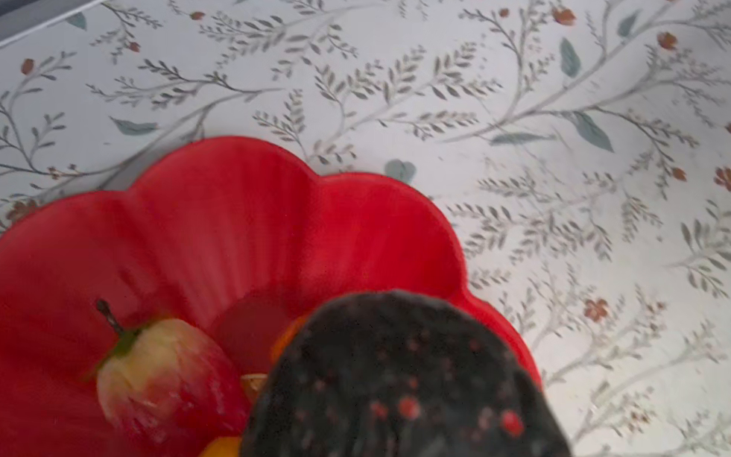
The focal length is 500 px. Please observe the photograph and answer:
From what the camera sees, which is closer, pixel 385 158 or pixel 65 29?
pixel 385 158

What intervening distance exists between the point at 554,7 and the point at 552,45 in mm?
32

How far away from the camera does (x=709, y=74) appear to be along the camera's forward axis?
345 mm

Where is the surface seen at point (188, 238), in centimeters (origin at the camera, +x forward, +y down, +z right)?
(25.4, 0.6, -8.6)

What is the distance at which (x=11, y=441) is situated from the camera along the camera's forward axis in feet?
0.69

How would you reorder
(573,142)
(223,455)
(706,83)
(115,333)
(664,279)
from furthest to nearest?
(706,83) → (573,142) → (664,279) → (115,333) → (223,455)

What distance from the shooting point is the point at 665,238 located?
0.29 meters

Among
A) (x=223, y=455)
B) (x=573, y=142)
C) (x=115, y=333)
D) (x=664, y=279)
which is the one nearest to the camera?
(x=223, y=455)

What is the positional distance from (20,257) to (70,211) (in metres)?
0.03

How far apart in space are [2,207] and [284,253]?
15.9cm

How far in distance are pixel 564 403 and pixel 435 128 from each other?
17.0 centimetres

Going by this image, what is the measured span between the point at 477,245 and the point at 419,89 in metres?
0.11

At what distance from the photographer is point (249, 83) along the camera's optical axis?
0.33 metres

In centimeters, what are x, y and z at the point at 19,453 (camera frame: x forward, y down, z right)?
(21.0, 8.9, -14.4)

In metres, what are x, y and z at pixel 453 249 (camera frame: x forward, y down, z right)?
(0.230, 0.010, 0.041)

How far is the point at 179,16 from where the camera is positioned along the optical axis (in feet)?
1.16

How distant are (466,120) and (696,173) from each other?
5.86 inches

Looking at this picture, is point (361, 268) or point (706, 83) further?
point (706, 83)

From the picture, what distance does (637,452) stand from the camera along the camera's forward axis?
0.777 ft

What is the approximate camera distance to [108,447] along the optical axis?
23.0cm

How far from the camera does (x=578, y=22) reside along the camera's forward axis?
0.36 m

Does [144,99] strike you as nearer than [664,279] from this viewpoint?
No

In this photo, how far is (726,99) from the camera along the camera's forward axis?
1.101 feet
